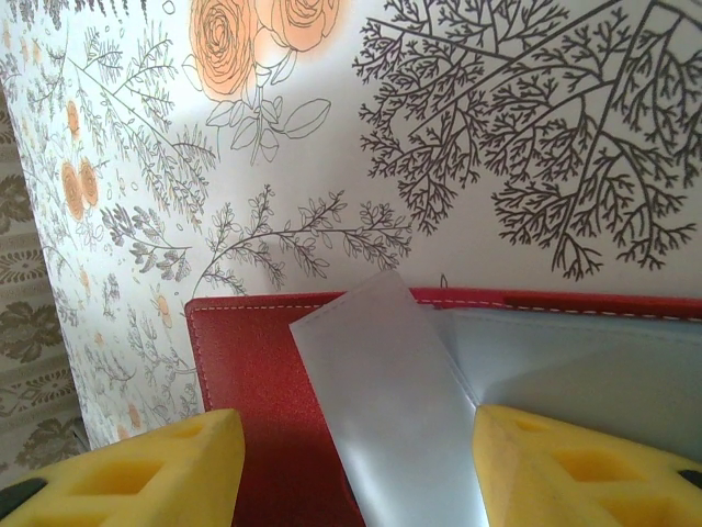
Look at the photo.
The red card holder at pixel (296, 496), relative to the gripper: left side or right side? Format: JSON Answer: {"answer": "left"}
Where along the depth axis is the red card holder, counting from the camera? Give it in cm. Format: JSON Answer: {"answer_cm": 13.4}
